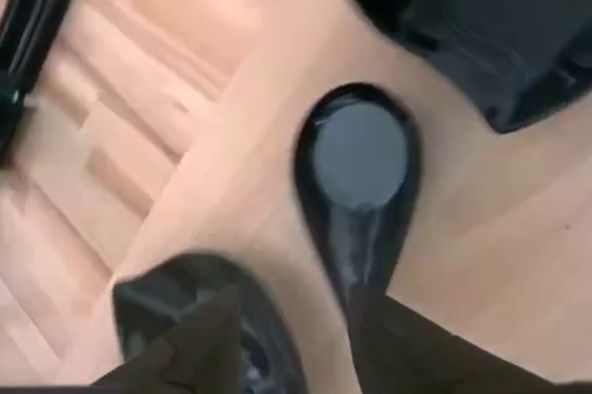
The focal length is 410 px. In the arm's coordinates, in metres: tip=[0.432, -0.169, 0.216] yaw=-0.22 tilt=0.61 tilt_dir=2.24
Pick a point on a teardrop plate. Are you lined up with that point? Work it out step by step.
Teardrop plate: pixel (359, 165)
Spot straight below the gripper: (364, 277)
Error right in the image ≈ 0.000 m
Error up in the image ≈ 0.044 m
Image right, in the arm's axes = (cos(yaw), sin(yaw)) = (cos(-0.22), sin(-0.22)) = (0.976, -0.218)
Image up, in the arm's axes = (-sin(yaw), cos(yaw)) = (0.218, 0.976)
Move = error right * image right + error up * image up = 0.000 * (0.976, -0.218) + 0.044 * (0.218, 0.976) = (0.010, 0.043) m
Goal = tip + move = (0.432, -0.169) + (0.010, 0.043) = (0.442, -0.126) m
Distance to move = sqrt(0.010^2 + 0.043^2) = 0.044 m
Lined up (within 0.02 m)? 0.044 >= 0.02, so no
